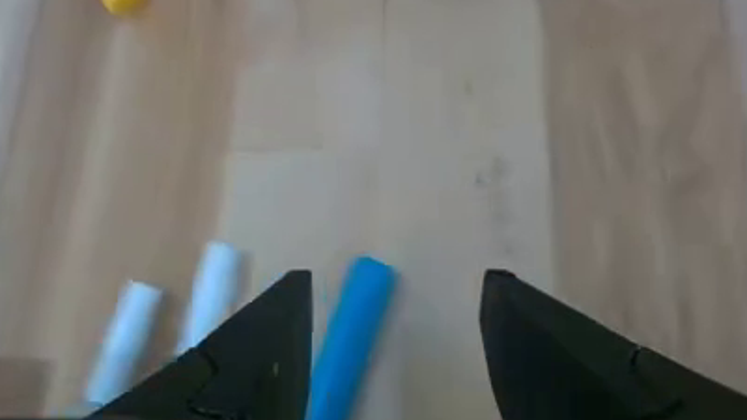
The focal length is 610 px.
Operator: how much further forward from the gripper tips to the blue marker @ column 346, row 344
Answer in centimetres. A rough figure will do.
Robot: About 2 cm
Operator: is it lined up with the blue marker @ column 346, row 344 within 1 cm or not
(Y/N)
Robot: N
